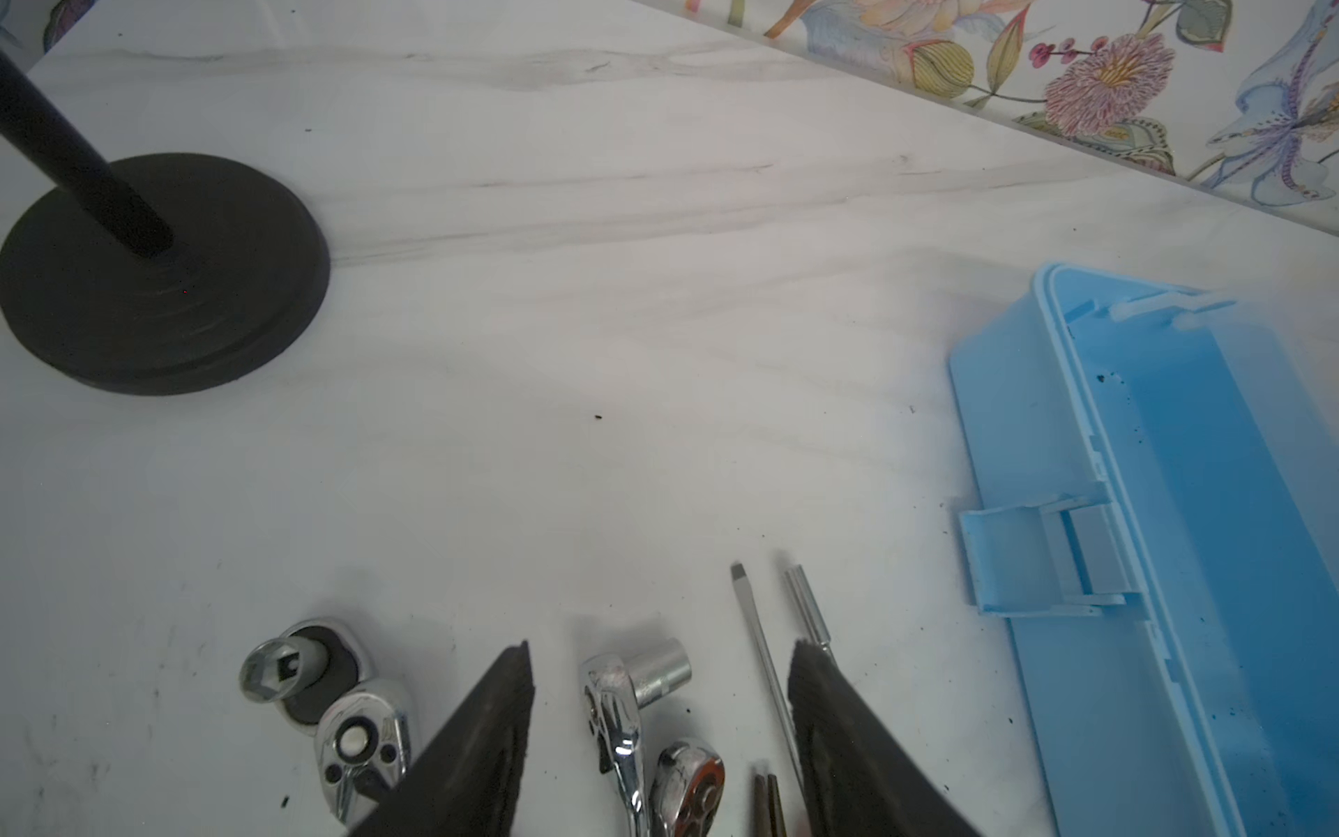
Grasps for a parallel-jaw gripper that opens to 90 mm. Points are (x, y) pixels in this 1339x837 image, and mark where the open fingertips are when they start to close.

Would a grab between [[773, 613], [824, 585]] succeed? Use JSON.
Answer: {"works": true}

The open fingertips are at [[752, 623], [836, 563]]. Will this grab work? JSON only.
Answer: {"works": true}

